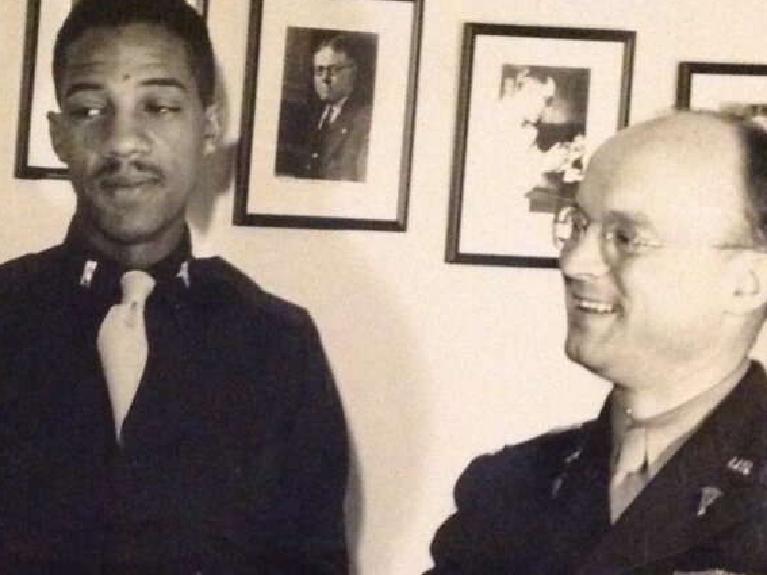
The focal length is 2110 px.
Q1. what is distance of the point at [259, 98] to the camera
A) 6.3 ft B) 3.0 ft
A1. A)

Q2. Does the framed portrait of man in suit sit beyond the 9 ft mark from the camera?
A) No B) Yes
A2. A)

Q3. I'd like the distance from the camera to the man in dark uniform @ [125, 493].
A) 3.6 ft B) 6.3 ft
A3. B)

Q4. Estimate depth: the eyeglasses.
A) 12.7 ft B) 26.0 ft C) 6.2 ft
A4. C)

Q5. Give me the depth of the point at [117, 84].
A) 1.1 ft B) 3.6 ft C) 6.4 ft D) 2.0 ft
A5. C)

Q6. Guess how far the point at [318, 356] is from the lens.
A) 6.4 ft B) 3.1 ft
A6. A)

